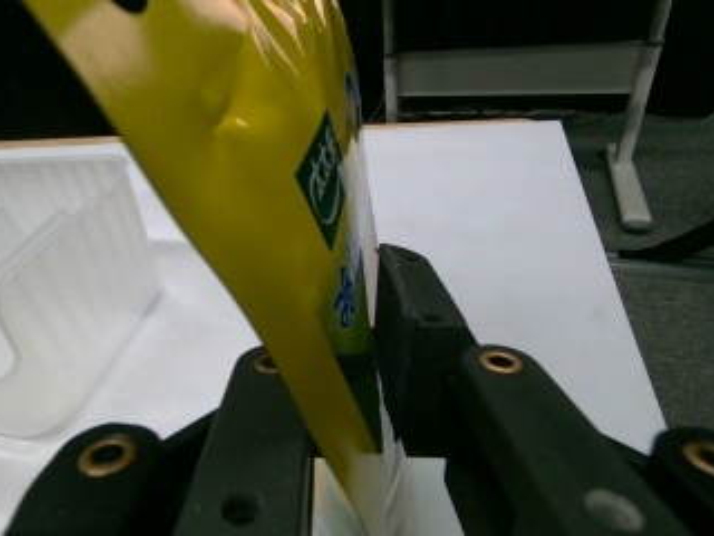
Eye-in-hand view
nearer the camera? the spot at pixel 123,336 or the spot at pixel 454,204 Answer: The spot at pixel 123,336
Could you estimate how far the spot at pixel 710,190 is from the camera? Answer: About 150.2cm
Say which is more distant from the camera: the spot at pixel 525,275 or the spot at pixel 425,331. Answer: The spot at pixel 525,275
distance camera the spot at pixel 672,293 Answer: About 121.4cm
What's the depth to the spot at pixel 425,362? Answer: About 7.8cm
